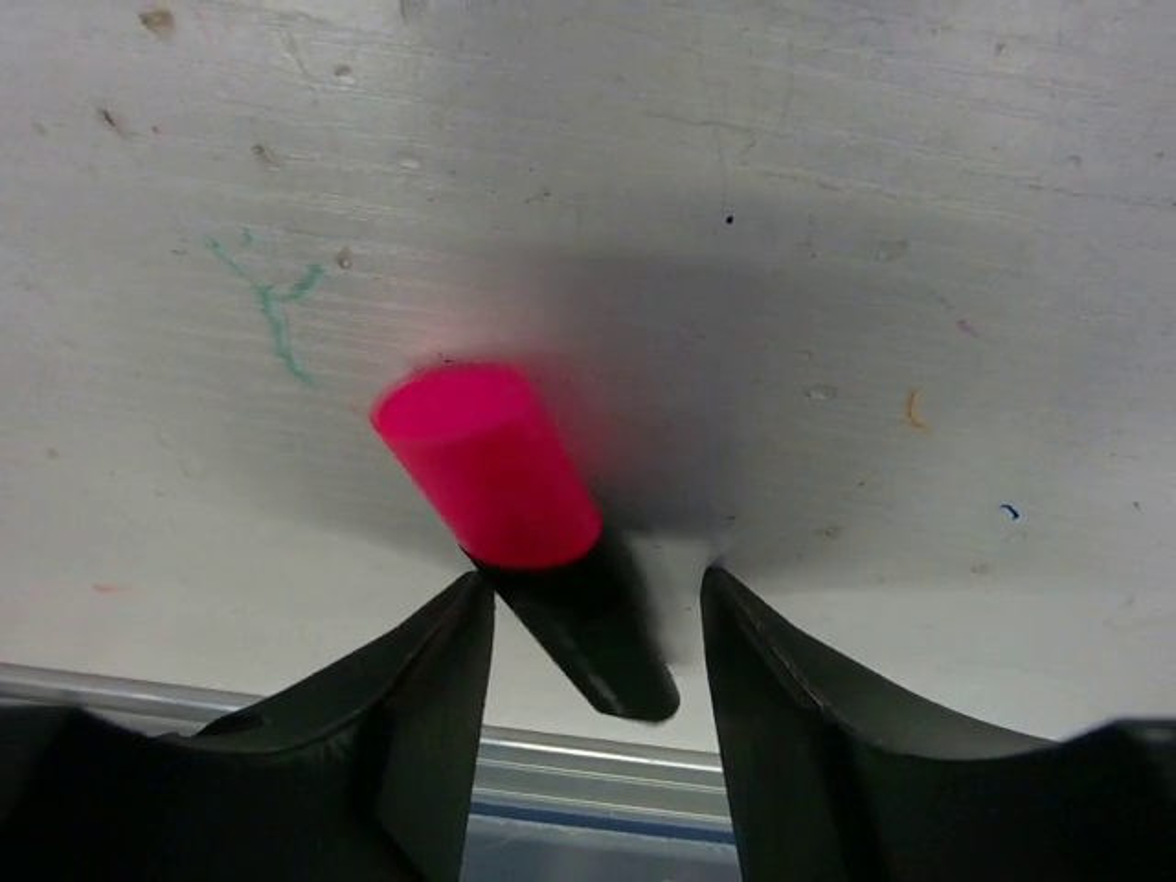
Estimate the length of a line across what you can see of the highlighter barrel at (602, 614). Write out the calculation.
Physical size ≈ 2.4 cm
Endpoints: (551, 657), (642, 582)
Apparent size = sqrt((642 - 551)^2 + (657 - 582)^2) = 118 px
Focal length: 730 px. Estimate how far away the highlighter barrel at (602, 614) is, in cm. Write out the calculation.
Depth = focal length * physical size / apparent size = 730 * 2.4 / 118 = 14.8 cm
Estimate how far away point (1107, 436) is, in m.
0.111
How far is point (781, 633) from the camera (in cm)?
10.4
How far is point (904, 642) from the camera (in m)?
0.157
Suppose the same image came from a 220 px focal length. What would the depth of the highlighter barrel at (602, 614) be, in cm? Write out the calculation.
Depth = focal length * physical size / apparent size = 220 * 2.4 / 118 = 4.5 cm
